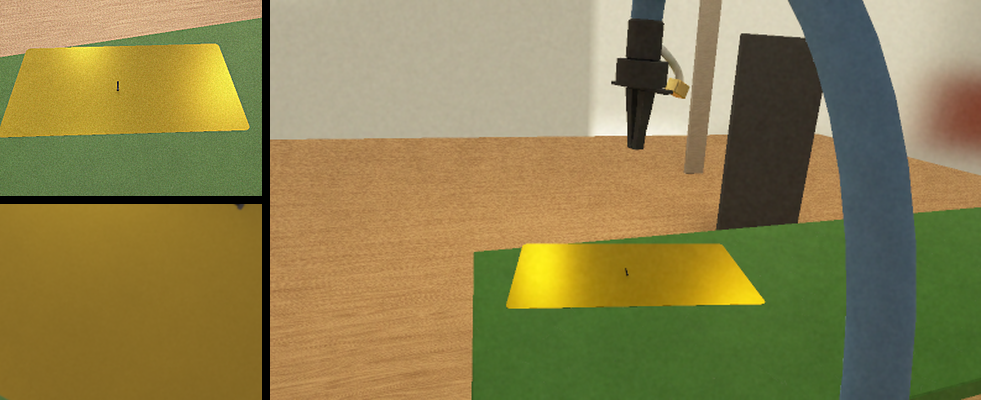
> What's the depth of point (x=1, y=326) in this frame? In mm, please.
Roughly 380 millimeters.
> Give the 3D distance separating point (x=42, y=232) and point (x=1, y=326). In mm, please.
Roughly 73 millimeters.
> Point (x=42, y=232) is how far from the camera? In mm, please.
Roughly 347 millimeters.
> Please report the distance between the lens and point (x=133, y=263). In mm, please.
Roughly 345 millimeters.
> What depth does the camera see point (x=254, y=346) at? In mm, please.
Roughly 355 millimeters.
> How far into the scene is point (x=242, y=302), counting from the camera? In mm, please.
Roughly 344 millimeters.
